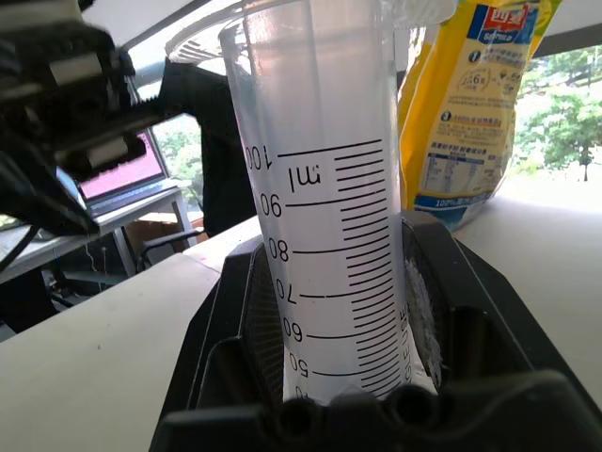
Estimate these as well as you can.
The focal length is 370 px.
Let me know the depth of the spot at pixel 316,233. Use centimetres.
Approx. 7.8 centimetres.
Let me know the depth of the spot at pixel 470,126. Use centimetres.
Approx. 34.3 centimetres.
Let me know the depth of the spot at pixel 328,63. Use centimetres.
Approx. 7.1 centimetres.
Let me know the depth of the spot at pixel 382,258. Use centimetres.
Approx. 8.2 centimetres.
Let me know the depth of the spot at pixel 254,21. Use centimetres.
Approx. 7.1 centimetres.
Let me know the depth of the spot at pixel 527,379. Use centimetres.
Approx. 5.5 centimetres.
